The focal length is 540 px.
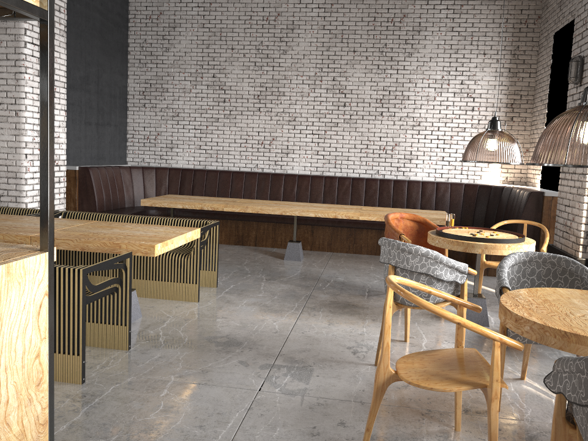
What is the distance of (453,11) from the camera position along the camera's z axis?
28.0ft

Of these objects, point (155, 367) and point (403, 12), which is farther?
point (403, 12)

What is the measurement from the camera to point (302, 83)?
357 inches

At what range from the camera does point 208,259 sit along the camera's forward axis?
19.1 feet

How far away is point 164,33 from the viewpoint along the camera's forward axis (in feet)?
30.6

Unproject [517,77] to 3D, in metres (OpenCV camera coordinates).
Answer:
(3.53, -2.25, 8.48)

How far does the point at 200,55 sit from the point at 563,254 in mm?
6567

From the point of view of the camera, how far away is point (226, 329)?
4522mm

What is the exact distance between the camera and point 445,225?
5224 millimetres

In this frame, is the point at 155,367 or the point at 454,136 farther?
the point at 454,136

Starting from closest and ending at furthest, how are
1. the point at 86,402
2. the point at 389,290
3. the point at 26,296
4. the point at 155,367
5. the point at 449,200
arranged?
the point at 26,296, the point at 389,290, the point at 86,402, the point at 155,367, the point at 449,200

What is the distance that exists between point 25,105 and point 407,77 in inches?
222

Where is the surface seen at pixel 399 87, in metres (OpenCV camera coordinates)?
(1.72, -2.17, 8.80)

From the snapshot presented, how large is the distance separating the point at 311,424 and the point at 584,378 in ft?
5.21

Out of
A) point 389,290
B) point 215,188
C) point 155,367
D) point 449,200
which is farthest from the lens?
point 215,188

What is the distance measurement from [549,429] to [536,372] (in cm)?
87

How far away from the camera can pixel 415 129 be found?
348 inches

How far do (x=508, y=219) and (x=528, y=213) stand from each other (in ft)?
1.99

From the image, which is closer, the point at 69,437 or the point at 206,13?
the point at 69,437

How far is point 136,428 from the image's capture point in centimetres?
288

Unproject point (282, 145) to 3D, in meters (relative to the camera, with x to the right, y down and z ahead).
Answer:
(-0.20, -1.27, 9.22)

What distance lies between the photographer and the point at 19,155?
6123mm

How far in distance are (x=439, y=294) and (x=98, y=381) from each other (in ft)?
7.06
